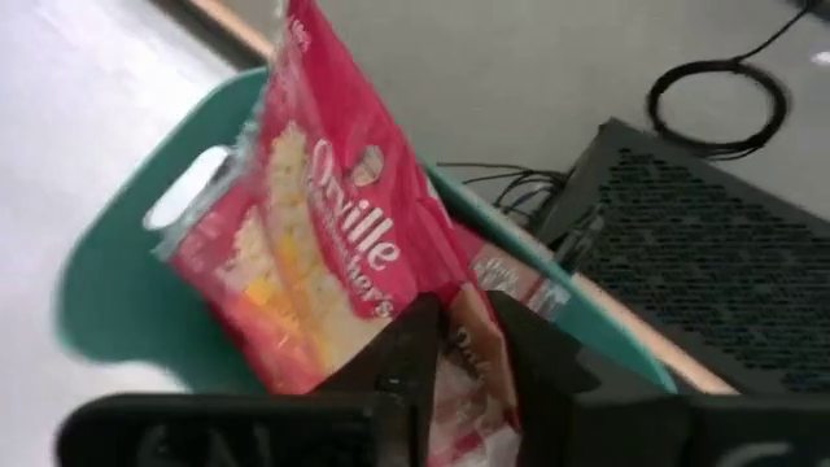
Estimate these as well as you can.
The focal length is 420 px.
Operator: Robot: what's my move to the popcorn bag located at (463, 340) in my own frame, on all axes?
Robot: 0.1 cm to the right; 0.2 cm down; 1.1 cm back
